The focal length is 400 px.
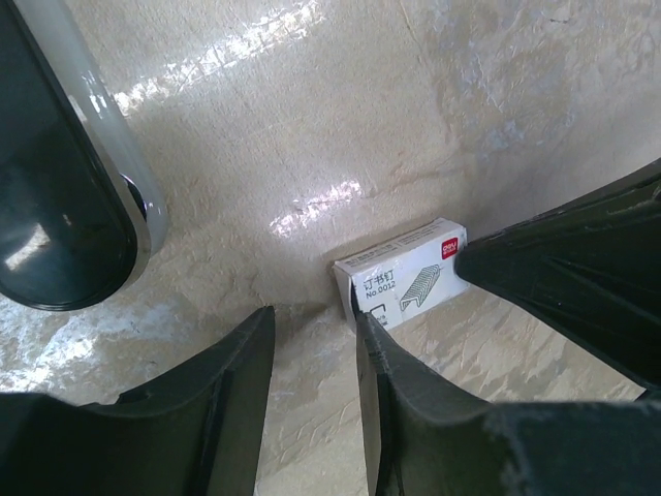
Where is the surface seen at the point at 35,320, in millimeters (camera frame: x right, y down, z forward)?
(-98, 23, 129)

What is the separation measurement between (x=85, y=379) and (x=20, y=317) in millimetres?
30

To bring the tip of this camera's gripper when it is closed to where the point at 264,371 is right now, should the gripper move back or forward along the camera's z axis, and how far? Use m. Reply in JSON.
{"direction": "back", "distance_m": 0.029}

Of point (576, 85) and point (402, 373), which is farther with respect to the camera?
point (576, 85)

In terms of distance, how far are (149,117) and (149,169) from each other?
0.054ft

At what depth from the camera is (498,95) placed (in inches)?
6.89

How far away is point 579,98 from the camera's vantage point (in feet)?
0.634

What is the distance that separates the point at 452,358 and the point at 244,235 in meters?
0.124

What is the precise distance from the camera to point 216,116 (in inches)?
5.30

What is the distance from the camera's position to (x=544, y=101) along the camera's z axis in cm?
18.6

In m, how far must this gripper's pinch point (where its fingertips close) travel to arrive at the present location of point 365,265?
0.028

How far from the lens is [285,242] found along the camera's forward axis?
15.5 cm

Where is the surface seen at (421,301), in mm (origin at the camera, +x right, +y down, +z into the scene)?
(35, 21, 166)

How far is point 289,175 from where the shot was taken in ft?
0.489

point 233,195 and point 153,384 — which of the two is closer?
point 153,384

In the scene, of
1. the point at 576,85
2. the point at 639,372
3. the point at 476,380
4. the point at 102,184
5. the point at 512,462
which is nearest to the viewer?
the point at 512,462

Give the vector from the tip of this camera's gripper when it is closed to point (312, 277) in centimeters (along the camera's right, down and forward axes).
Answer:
(-0.2, -1.4, 1.5)

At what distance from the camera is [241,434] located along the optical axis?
0.291ft

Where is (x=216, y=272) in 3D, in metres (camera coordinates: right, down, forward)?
(-0.044, 0.008, 0.148)

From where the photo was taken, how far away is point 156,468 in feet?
0.175

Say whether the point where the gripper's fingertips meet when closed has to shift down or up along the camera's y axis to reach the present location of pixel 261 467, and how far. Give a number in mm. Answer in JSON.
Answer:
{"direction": "down", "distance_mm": 71}

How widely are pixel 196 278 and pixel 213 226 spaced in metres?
0.020

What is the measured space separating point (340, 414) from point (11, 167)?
15.8cm

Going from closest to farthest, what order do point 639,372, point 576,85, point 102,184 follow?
point 102,184
point 639,372
point 576,85

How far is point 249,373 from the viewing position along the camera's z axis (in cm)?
9.6

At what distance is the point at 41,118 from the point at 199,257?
0.078 metres
